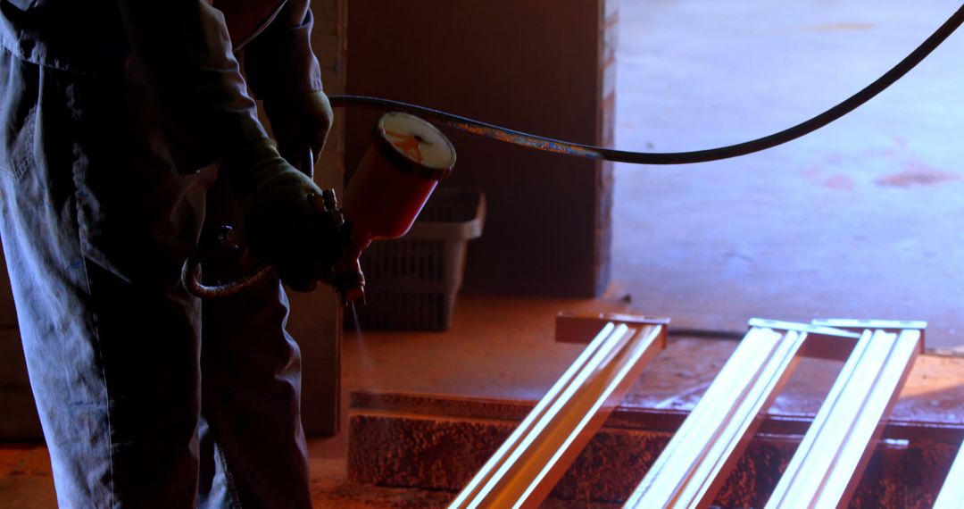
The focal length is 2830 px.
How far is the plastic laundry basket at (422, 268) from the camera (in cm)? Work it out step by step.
Opposite edges: (442, 187), (391, 331)
Actual size ≈ 29.1 cm
Apparent size = sqrt((442 - 391)^2 + (331 - 187)^2) = 153 px
Depth = focal length * actual size / apparent size = 2830 * 29.1 / 153 = 538.3 cm
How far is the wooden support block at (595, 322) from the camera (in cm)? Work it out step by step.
Opposite edges: (554, 327), (668, 331)
Actual size ≈ 19.0 cm
Apparent size = sqrt((668 - 554)^2 + (331 - 327)^2) = 114 px
Depth = focal length * actual size / apparent size = 2830 * 19.0 / 114 = 471.7 cm
